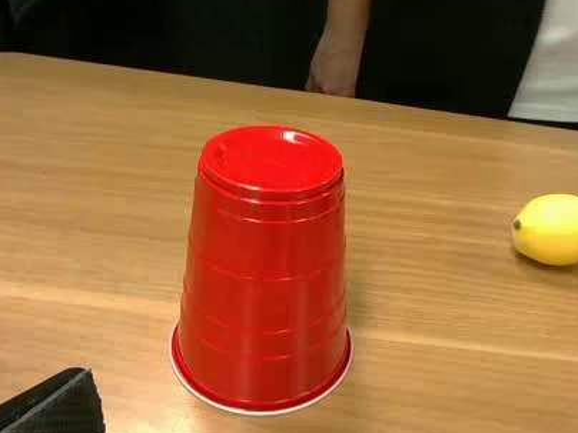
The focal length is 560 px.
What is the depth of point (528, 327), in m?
0.338
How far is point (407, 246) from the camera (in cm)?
39.3
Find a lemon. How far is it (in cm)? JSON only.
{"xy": [560, 227], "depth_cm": 36.9}
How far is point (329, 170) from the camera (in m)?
0.239
